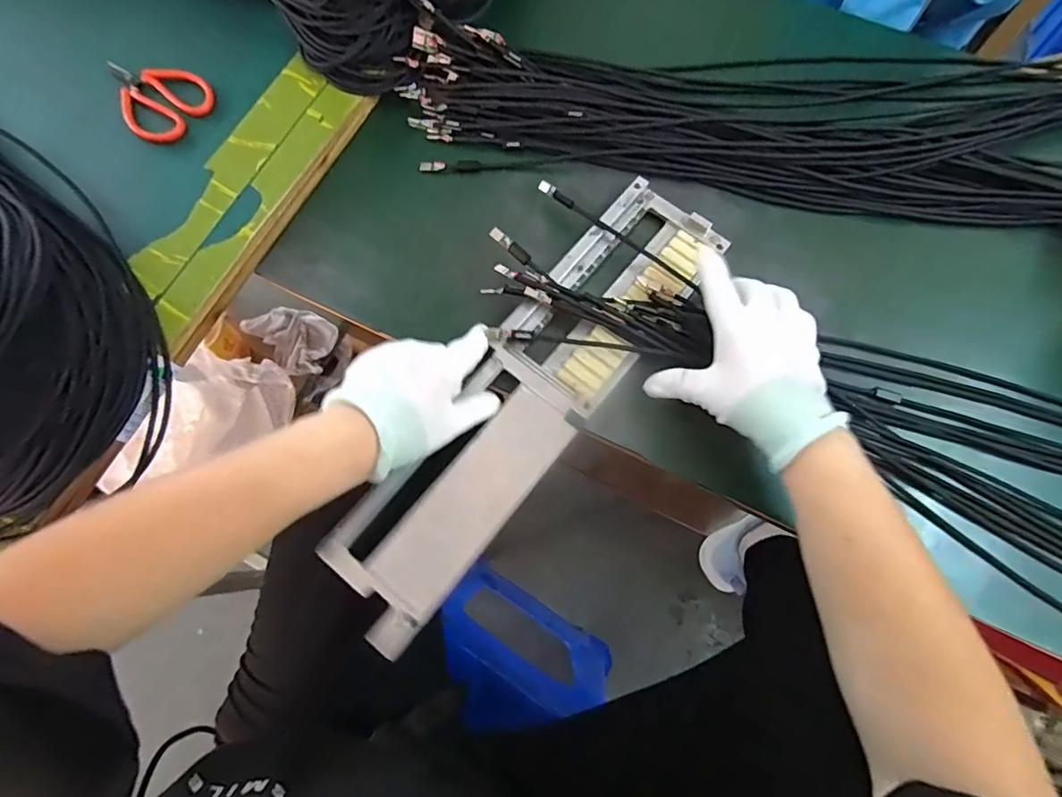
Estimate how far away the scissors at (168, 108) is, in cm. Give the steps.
Opposite edges: (119, 103), (216, 103)
Actual size across the line of sight ≈ 8.9 cm
Apparent size = 216 - 119 = 97 px
Focal length ≈ 520 px
Distance = focal length × actual size / apparent size = 520 × 8.9 / 97 = 47.7 cm
